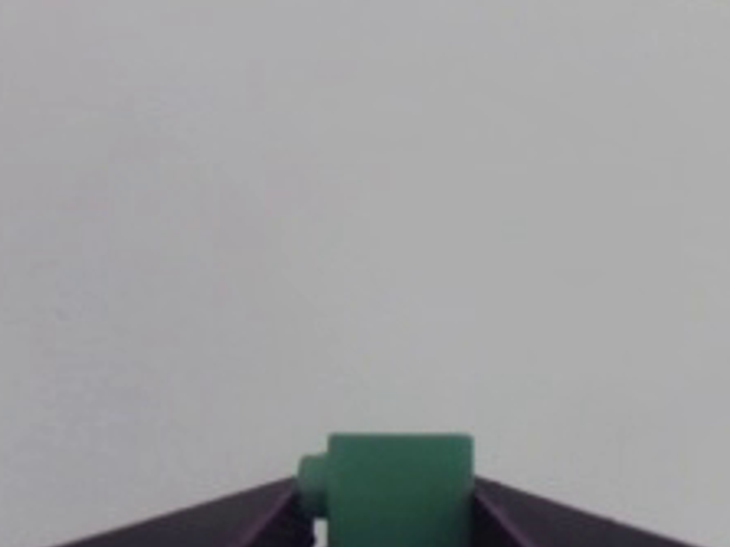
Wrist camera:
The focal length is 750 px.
please estimate depth for the surface at column 14, row 263
8.0 in
How far off is the surface at column 368, row 139 from whoever took this picture?
8.9 in
Which one is less deep in the scene, the surface at column 276, row 463 or the surface at column 224, row 80?
the surface at column 276, row 463
What is the distance between the camera and the surface at column 463, row 234?
8.7 in
